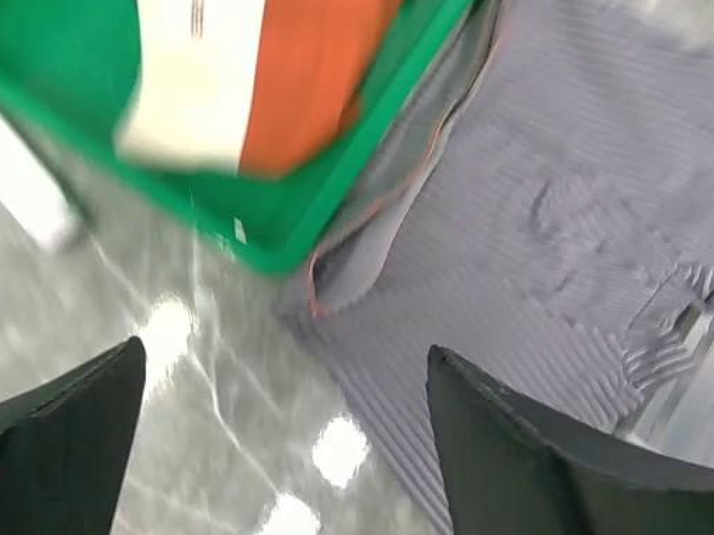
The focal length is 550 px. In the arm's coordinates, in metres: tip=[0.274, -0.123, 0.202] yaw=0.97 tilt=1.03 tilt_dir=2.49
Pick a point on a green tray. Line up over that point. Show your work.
Green tray: at (321, 218)
Going straight down, the gripper lands at: (274, 365)
Offset right in the picture: about 0.022 m
Offset up in the picture: about 0.074 m
Picture right, in the arm's axes = (cos(yaw), sin(yaw)) = (cos(0.97), sin(0.97)) = (0.565, 0.825)
Picture up, in the arm's axes = (-sin(yaw), cos(yaw)) = (-0.825, 0.565)
Move = offset right * picture right + offset up * picture up = 0.022 * (0.565, 0.825) + 0.074 * (-0.825, 0.565) = (-0.049, 0.060) m
Target = tip + move = (0.274, -0.123) + (-0.049, 0.060) = (0.225, -0.063) m
Distance to move = sqrt((-0.049)^2 + 0.060^2) = 0.077 m
Lined up before the move (within 0.02 m)? 0.077 >= 0.02, so no
